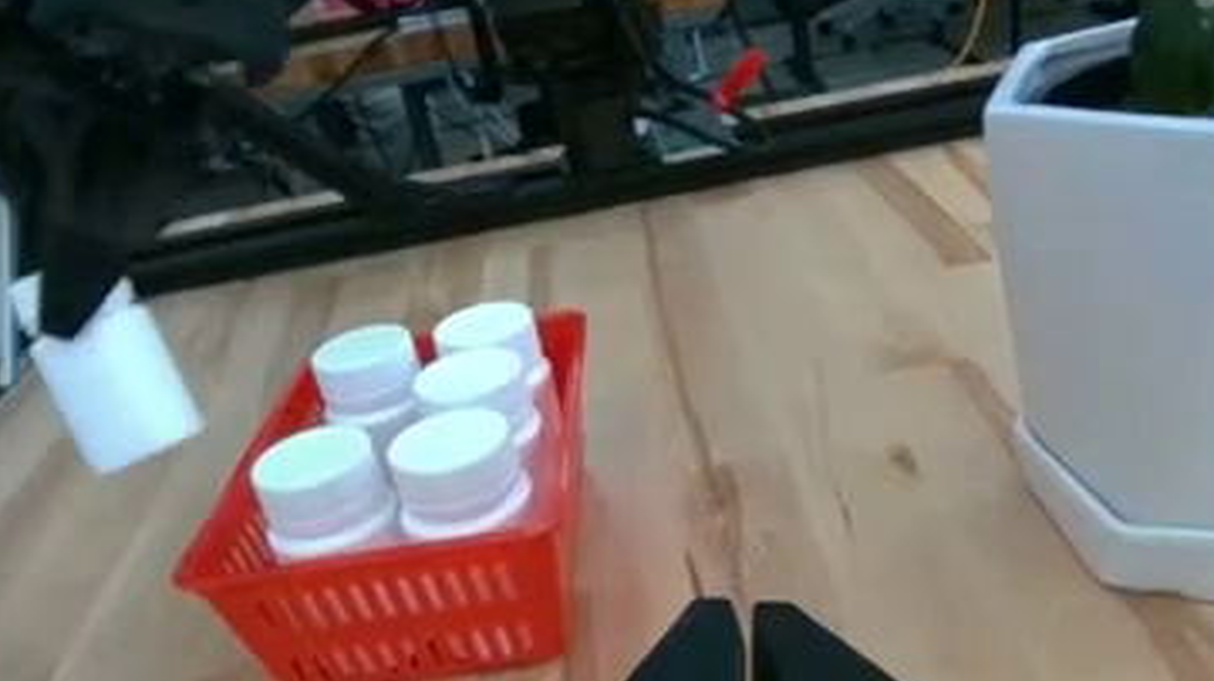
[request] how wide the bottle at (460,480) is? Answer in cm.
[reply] 3.4 cm.
